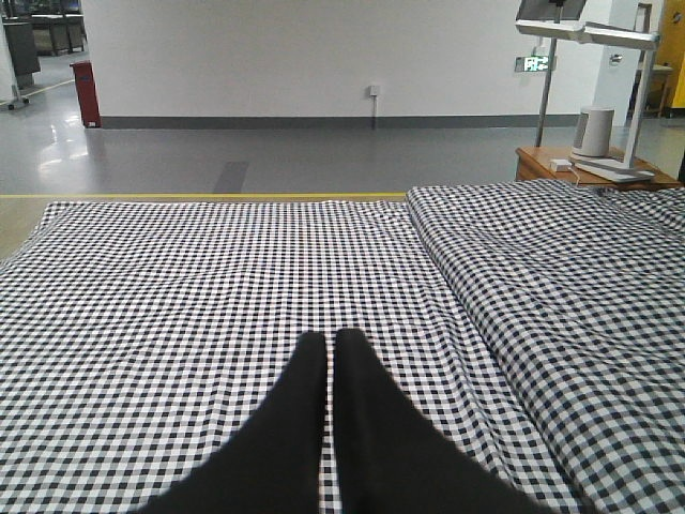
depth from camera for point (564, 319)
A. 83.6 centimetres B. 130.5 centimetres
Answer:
A.
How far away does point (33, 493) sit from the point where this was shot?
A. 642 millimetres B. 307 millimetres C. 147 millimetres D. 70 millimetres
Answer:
A.
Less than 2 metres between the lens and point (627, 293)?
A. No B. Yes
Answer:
B.
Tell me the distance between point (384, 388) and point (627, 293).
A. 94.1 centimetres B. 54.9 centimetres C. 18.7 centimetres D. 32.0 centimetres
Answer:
A.
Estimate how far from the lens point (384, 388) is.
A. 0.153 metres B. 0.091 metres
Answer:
B.
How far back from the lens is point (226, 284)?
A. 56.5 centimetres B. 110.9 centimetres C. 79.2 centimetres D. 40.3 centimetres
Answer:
B.
